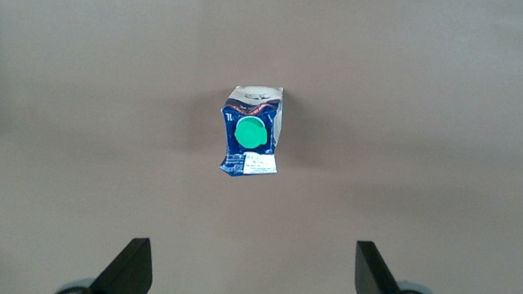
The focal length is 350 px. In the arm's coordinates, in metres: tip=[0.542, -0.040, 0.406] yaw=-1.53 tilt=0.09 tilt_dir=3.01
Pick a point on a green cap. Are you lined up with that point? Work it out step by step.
Green cap: pixel (251, 134)
Spot straight below the gripper: (270, 139)
Offset right in the image: about -0.020 m
Offset up in the image: about 0.006 m
Image right, in the arm's axes = (cos(yaw), sin(yaw)) = (cos(-1.53), sin(-1.53)) = (0.041, -0.999)
Image up, in the arm's axes = (-sin(yaw), cos(yaw)) = (0.999, 0.041)
Move = offset right * image right + offset up * image up = -0.020 * (0.041, -0.999) + 0.006 * (0.999, 0.041) = (0.005, 0.020) m
New position = tip + move = (0.542, -0.040) + (0.005, 0.020) = (0.547, -0.020) m
Length of the move = sqrt(0.005^2 + 0.020^2) = 0.021 m
Lined up (within 0.02 m)? 0.021 >= 0.02, so no
